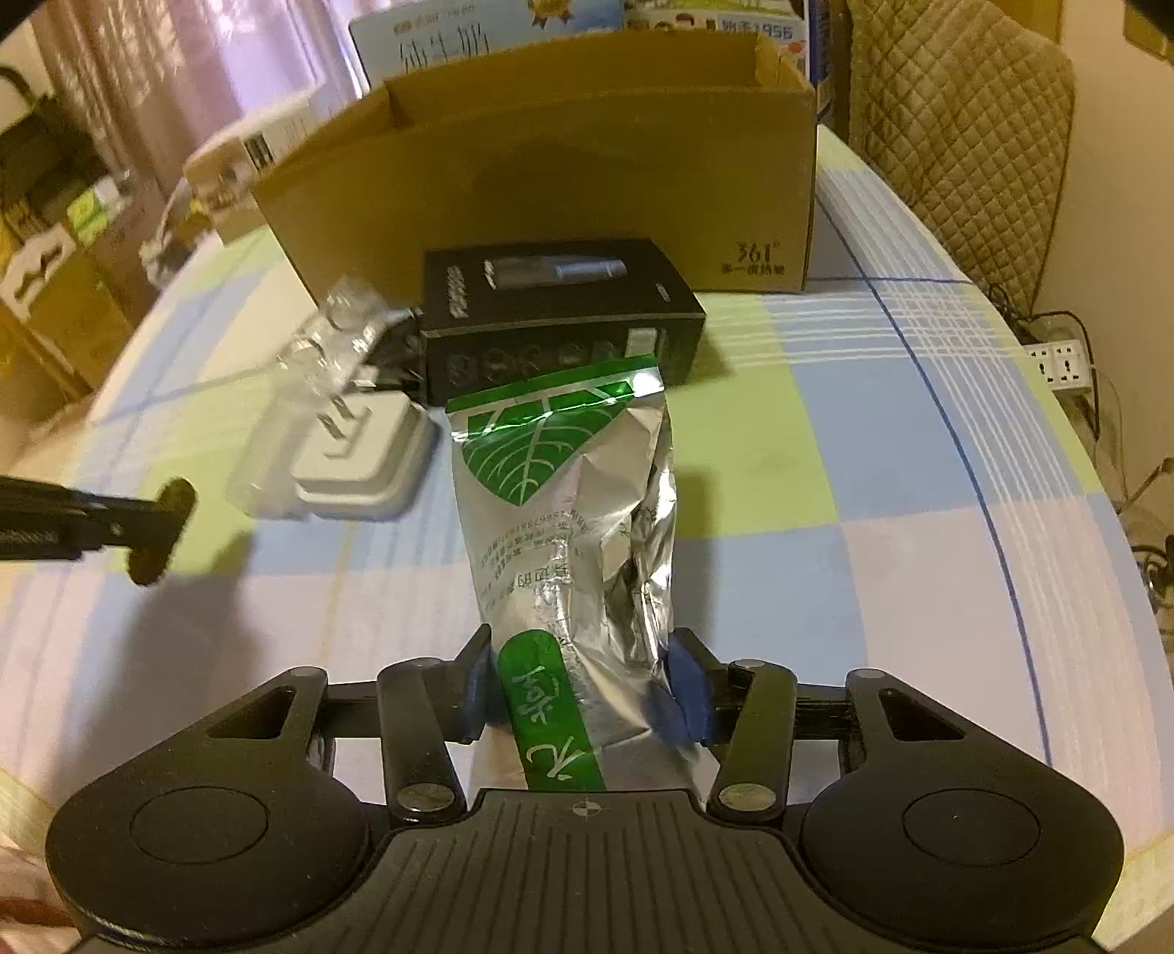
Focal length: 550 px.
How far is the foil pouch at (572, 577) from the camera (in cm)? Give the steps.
Actual span ≈ 4.9 cm
Edges: (475, 584), (670, 570)
Apparent span = √((670 - 475)² + (584 - 570)²) = 196 px
Depth = focal length · actual span / apparent span = 550 · 4.9 / 196 = 13.8 cm
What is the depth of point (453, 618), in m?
0.217
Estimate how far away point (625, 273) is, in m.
0.247
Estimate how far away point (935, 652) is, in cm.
17.3
